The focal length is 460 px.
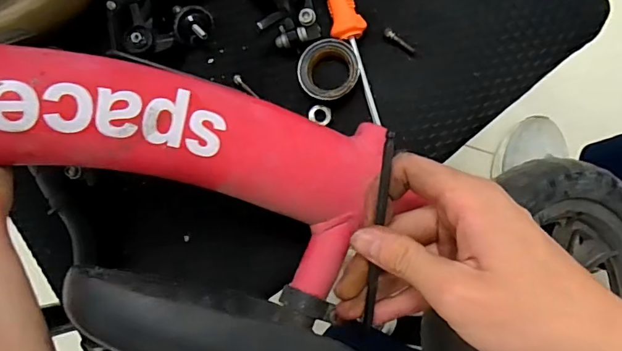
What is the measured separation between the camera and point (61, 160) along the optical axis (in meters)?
0.227

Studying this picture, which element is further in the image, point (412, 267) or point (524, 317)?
point (412, 267)

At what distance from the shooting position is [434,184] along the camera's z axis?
0.226 m

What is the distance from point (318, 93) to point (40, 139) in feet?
0.584

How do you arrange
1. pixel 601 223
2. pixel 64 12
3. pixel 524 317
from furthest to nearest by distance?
pixel 601 223 > pixel 64 12 > pixel 524 317

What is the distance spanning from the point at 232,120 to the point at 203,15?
141mm

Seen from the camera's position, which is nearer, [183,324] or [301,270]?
[183,324]

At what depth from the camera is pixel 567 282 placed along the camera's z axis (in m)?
0.193

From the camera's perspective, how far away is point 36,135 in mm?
219

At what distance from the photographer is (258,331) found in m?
0.230

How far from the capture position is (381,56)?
33.0 cm

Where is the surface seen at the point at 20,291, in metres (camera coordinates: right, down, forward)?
(-0.139, 0.056, 0.220)

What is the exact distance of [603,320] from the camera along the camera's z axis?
0.187 metres

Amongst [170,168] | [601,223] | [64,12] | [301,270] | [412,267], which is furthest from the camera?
[601,223]

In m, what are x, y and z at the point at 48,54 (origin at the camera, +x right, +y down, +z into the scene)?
(-0.132, -0.061, 0.230)

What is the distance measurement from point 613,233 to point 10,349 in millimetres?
434

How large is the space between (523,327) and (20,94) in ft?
0.810

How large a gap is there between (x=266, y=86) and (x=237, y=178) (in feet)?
0.373

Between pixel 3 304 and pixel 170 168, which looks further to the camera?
pixel 170 168

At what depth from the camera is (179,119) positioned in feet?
0.801

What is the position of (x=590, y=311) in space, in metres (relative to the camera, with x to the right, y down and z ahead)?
(0.114, 0.056, 0.188)

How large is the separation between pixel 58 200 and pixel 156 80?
6.78 inches

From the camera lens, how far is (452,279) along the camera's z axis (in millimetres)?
207
